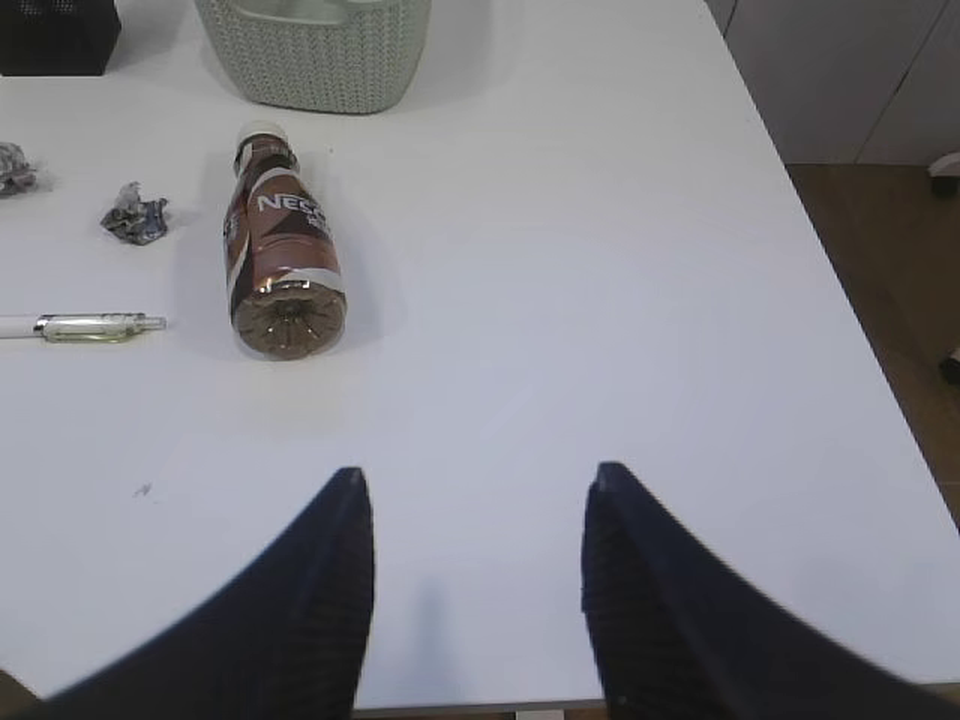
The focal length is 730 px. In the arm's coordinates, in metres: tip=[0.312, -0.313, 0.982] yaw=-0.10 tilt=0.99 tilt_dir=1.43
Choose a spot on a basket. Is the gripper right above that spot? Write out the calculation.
Basket: at (324, 56)
Where the gripper would land: (435, 675)
Gap right in the picture ≈ -0.078 m
Gap up in the picture ≈ 0.371 m
Picture right, in the arm's axes = (cos(yaw), sin(yaw)) = (cos(-0.10), sin(-0.10)) = (0.995, -0.100)
Picture up, in the arm's axes = (-sin(yaw), cos(yaw)) = (0.100, 0.995)
Move = gap right × picture right + gap up × picture up = -0.078 × (0.995, -0.100) + 0.371 × (0.100, 0.995) = (-0.041, 0.377) m
New position = tip + move = (0.312, -0.313) + (-0.041, 0.377) = (0.271, 0.064) m
Distance to move = √((-0.041)² + 0.377²) = 0.379 m
Lined up (within 0.02 m)? 0.379 ≥ 0.02, so no
